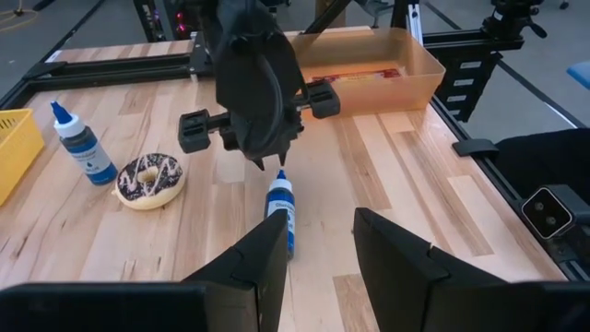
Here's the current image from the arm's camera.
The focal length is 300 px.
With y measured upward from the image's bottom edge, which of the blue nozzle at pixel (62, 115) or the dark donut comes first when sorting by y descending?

the blue nozzle

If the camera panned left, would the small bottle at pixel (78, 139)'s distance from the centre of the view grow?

no

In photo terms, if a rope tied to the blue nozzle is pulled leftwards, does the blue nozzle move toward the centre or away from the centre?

away from the centre

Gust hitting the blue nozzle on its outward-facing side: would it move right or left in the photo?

right

